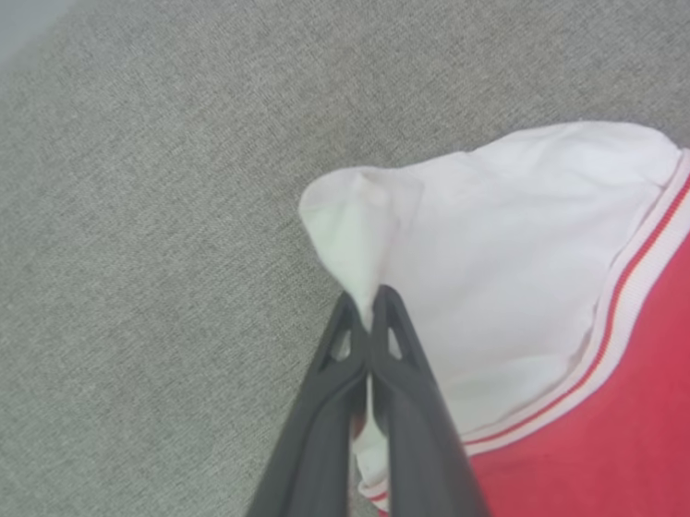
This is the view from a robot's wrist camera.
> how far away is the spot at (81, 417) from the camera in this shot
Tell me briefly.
Roughly 7.3 inches from the viewpoint.
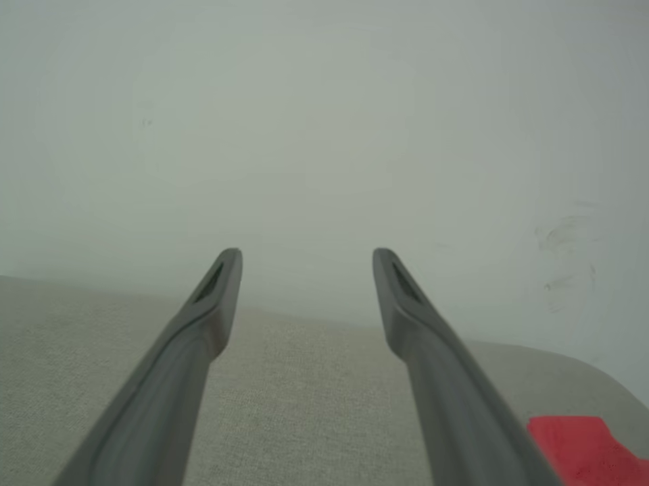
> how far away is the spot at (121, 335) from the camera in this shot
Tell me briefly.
Roughly 14.9 inches from the viewpoint.
